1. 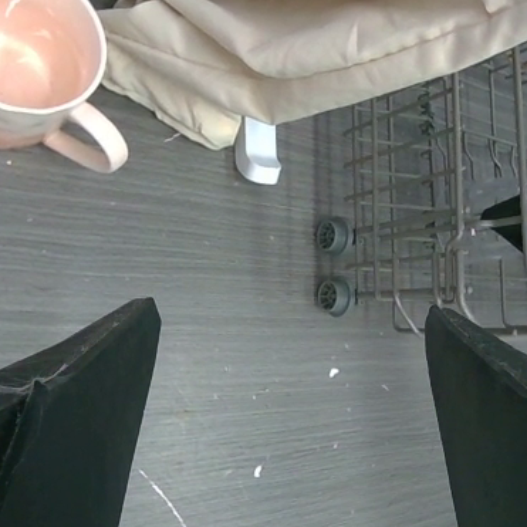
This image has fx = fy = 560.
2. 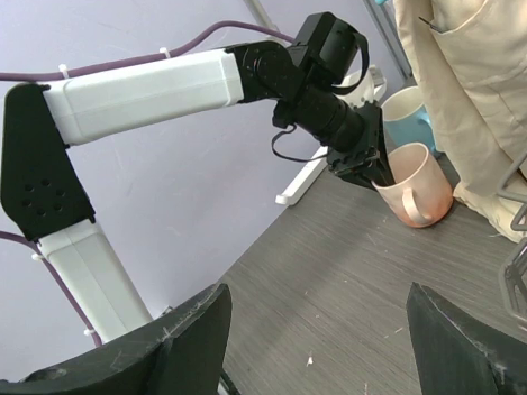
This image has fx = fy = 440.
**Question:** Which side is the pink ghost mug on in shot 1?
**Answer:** Left.

